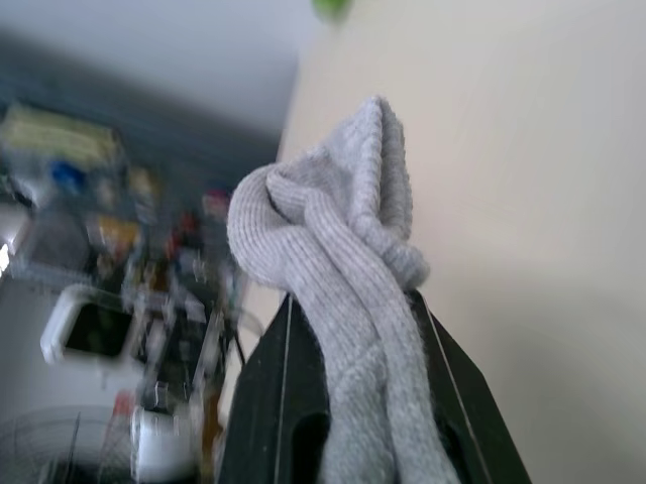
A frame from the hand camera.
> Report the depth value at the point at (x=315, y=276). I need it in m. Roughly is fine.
0.07 m
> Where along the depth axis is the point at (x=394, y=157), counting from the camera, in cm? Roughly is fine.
10 cm
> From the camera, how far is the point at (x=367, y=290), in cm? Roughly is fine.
7 cm
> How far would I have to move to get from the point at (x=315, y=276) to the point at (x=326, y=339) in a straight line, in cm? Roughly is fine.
1 cm
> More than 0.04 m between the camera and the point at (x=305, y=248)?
yes
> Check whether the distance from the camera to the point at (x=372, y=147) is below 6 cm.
no
